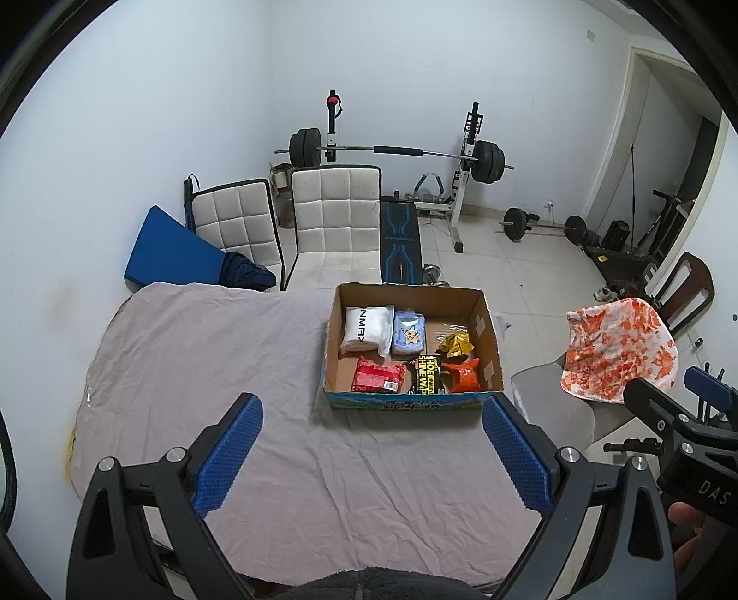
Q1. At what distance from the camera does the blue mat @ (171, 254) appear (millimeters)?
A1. 853 millimeters.

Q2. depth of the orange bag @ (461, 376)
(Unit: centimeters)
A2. 53.7 centimeters.

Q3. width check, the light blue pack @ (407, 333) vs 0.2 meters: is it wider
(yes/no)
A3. No.

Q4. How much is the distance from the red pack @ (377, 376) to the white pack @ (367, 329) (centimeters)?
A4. 10.2 centimeters.

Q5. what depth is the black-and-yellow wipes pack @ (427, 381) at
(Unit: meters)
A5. 0.566 meters.

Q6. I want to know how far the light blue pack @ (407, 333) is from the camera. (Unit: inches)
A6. 24.8 inches.

